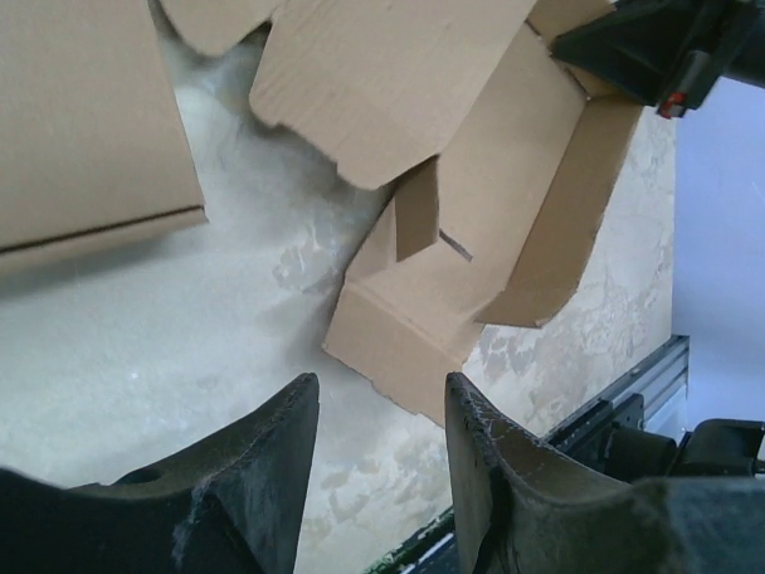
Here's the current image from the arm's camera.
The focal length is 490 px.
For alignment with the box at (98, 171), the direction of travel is left.
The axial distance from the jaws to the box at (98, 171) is 5.0 cm.
